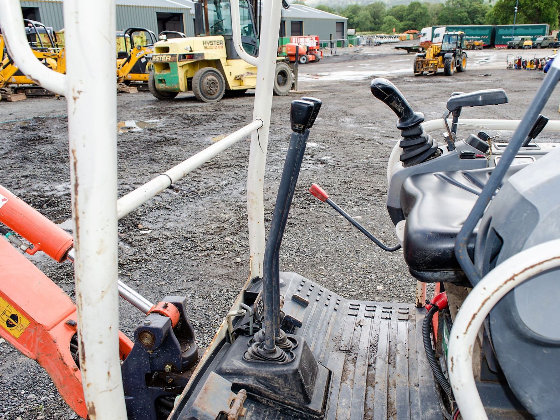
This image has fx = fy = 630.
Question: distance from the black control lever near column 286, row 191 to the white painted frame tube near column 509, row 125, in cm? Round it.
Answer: 102

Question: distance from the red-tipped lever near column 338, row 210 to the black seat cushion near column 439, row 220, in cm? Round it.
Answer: 57

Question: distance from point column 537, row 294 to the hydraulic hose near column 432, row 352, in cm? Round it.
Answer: 55

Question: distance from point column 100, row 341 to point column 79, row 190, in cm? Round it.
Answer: 25

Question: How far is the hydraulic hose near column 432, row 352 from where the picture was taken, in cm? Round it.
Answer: 156

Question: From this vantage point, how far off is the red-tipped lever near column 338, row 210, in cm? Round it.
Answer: 184

